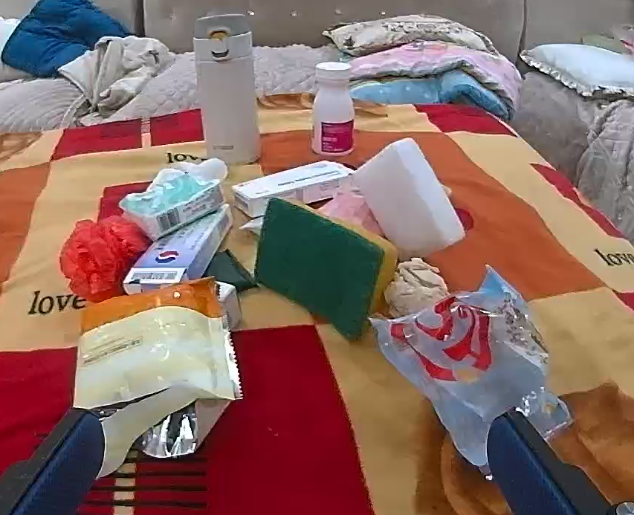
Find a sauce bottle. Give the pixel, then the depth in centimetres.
not in this picture

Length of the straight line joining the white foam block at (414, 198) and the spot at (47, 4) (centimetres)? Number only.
181.3

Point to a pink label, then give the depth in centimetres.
(337, 136), 51.9 cm

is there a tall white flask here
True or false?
true

